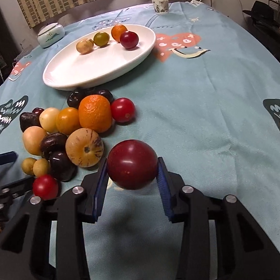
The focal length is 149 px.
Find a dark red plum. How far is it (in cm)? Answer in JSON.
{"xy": [132, 164], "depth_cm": 9.7}
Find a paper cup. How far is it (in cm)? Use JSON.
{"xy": [160, 4], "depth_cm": 41.4}
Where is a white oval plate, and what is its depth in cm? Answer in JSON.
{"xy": [67, 75], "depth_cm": 28.8}
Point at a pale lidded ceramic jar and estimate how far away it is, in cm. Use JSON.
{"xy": [50, 35], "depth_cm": 48.5}
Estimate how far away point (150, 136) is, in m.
0.166
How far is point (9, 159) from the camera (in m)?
0.180
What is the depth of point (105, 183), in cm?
9.9
